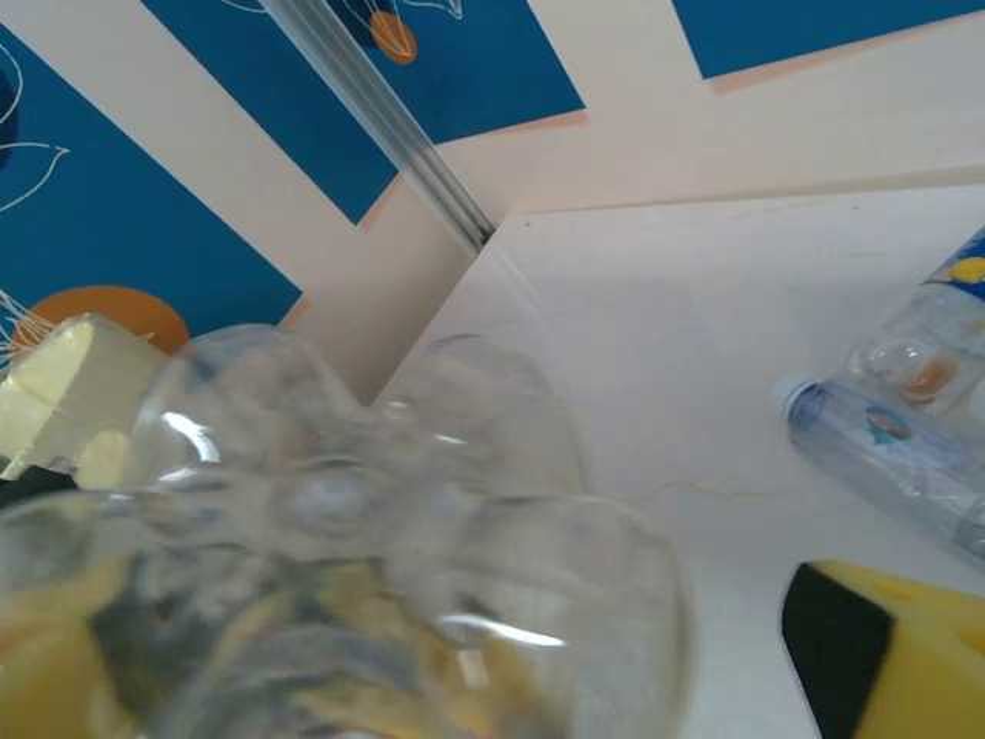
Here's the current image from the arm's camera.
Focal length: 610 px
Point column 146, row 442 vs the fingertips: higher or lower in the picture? Higher.
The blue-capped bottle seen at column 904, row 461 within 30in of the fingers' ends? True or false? True.
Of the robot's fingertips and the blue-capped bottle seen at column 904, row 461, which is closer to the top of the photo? The blue-capped bottle seen at column 904, row 461.
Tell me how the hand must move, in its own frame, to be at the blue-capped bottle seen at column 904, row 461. Right 8.7in / down 4.6in / forward 7.8in.
